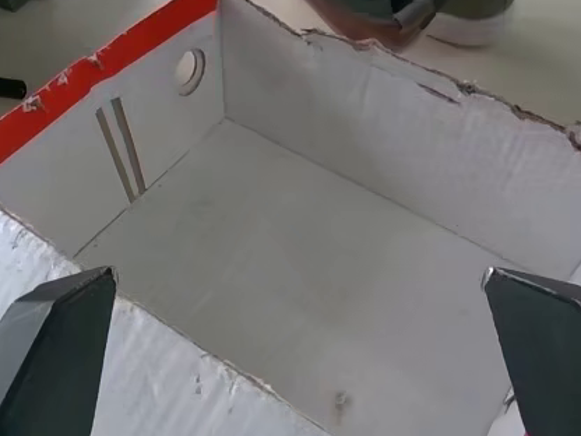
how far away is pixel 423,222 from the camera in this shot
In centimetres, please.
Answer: It's roughly 26.8 centimetres from the lens.
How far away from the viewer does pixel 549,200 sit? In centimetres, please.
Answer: Roughly 21.7 centimetres.
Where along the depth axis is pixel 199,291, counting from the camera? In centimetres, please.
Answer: Roughly 24.1 centimetres.
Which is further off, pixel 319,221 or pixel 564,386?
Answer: It would be pixel 319,221.
